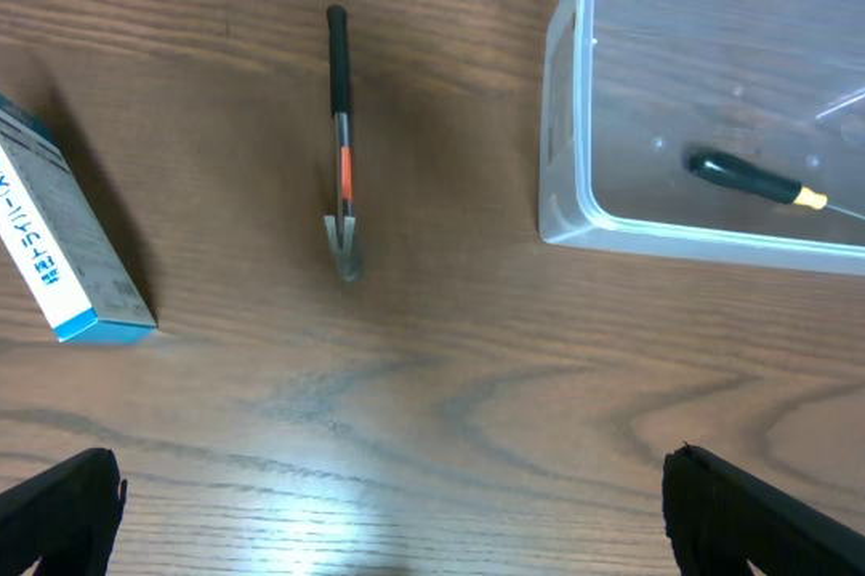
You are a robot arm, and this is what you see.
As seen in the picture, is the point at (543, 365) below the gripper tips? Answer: no
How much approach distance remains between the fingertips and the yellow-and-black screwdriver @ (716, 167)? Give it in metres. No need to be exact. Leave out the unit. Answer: 0.29
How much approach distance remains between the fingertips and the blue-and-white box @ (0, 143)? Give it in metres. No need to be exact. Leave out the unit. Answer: 0.19
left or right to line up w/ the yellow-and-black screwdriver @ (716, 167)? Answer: right
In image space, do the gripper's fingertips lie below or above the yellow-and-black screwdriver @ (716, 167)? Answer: below
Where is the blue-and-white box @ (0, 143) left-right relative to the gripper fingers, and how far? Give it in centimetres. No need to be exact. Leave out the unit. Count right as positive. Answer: -20
